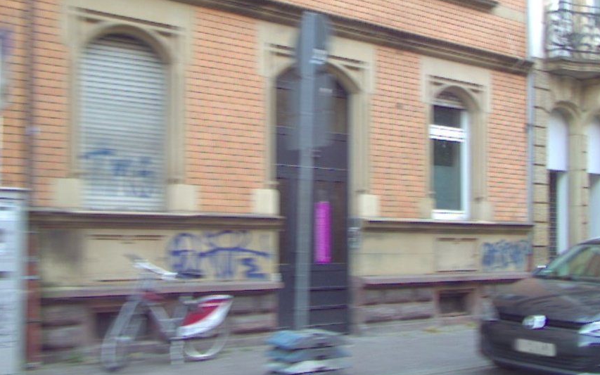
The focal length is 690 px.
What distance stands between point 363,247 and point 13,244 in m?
5.28

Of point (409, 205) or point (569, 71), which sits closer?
point (409, 205)

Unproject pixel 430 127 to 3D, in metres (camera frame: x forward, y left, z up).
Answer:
(11.39, -2.01, 0.89)

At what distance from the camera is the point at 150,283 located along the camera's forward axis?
24.3 ft

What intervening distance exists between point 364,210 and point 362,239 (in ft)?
1.32

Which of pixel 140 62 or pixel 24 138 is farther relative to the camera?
pixel 140 62

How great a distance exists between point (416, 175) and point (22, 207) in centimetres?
608

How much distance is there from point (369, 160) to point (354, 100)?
83 centimetres

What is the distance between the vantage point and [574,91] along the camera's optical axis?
1349 centimetres

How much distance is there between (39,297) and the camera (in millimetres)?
6815

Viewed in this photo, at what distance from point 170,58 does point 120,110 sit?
82cm

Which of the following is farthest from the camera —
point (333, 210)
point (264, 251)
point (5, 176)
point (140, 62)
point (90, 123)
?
point (333, 210)

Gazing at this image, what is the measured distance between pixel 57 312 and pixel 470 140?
738 cm

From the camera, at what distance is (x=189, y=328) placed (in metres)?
7.35

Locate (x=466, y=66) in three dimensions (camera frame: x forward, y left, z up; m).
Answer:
(11.57, -2.56, 1.82)

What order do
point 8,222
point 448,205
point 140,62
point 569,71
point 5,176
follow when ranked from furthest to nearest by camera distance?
point 569,71, point 448,205, point 140,62, point 5,176, point 8,222

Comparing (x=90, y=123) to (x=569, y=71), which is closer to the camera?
(x=90, y=123)

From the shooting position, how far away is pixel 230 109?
28.0 feet

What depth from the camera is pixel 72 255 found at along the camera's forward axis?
7.12m

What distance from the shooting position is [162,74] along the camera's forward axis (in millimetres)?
8086

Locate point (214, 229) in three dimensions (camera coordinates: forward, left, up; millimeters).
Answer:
(8319, 1050, -483)

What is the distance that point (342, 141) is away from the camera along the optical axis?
10.1 m

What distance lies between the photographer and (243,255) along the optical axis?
8.57m
